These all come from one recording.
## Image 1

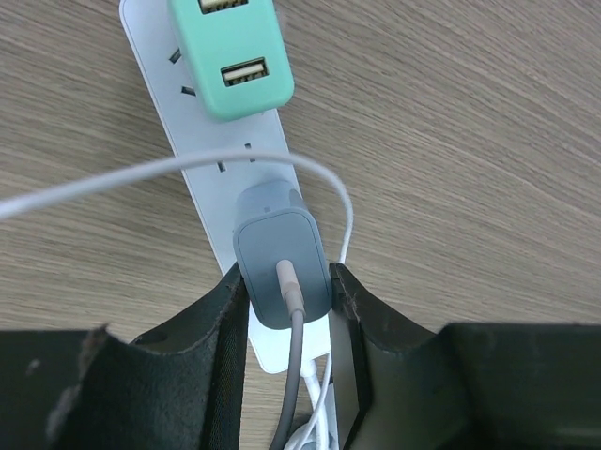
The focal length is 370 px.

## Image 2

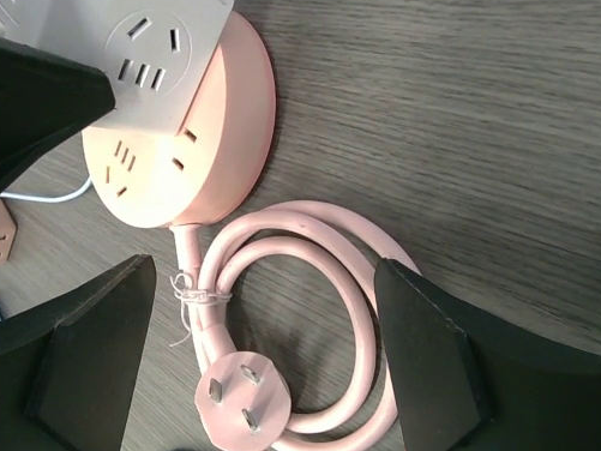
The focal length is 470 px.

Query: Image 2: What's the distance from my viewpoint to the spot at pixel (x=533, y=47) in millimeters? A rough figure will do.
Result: Maybe 135 mm.
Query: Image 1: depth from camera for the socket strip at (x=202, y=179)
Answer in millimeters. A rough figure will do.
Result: It's about 152 mm away.
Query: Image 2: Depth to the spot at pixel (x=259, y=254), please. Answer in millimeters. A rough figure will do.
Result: That's 189 mm.
